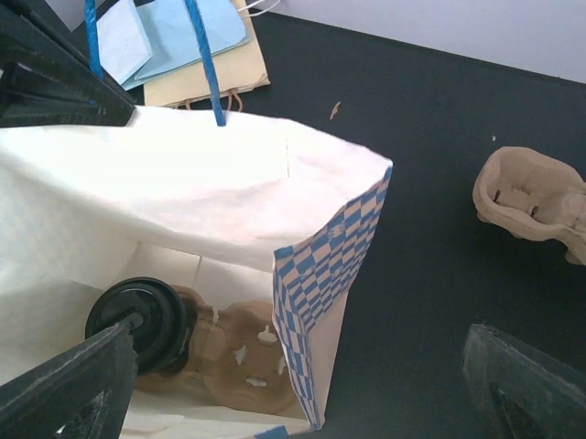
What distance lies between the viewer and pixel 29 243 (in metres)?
0.299

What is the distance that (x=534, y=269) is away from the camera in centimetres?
42.9

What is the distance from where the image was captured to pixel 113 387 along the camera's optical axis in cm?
8.4

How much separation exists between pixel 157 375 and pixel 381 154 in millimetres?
402

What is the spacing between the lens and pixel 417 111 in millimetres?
553

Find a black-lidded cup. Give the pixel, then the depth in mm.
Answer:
(137, 315), 321 mm

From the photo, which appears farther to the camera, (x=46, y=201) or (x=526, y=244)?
(x=526, y=244)

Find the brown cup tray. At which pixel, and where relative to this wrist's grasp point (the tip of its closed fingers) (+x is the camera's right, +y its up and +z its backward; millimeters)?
(244, 352), offset (-55, -118, -314)

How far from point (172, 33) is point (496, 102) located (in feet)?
1.855

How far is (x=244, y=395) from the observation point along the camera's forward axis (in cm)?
35.1

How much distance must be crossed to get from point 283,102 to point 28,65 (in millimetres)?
449

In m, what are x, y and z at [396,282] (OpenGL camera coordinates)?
(0.131, -0.075, -0.434)

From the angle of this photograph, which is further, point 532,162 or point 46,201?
point 532,162

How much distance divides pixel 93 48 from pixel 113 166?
8.9 cm

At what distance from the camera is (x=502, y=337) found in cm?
8.3

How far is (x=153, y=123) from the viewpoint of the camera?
0.216m

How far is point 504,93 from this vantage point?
557mm

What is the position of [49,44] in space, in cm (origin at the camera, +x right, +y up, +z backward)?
(-11.2, 8.3, -16.6)
